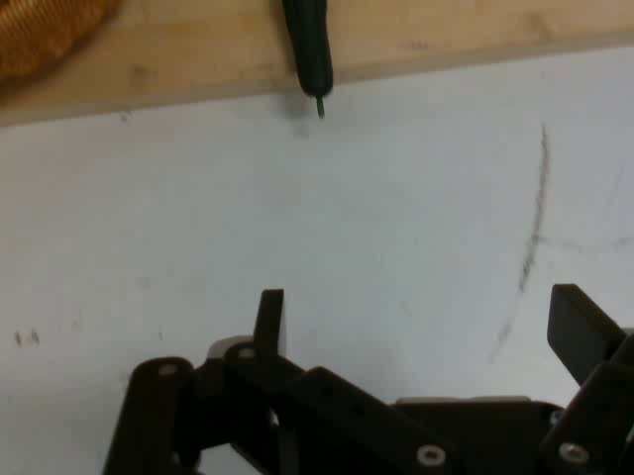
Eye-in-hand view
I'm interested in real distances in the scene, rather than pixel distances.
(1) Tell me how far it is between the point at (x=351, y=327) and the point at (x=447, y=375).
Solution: 5.6 centimeters.
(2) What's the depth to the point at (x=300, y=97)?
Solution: 35.9 centimeters.
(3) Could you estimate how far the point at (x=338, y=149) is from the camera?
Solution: 35.0 centimeters.
